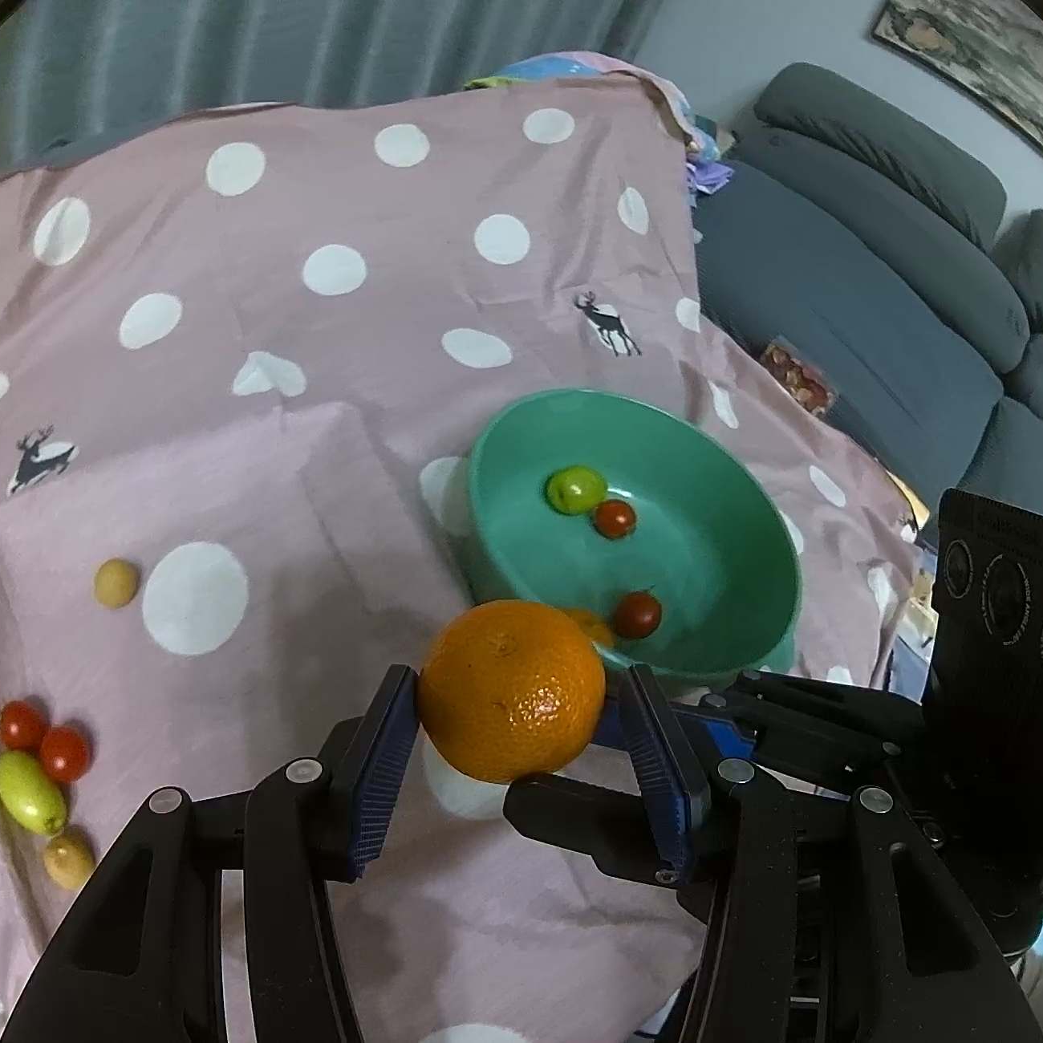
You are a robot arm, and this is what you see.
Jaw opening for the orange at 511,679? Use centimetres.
4 centimetres or so.
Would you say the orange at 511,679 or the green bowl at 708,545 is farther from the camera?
The farther one is the green bowl.
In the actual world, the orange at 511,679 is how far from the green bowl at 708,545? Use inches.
It's about 11 inches.
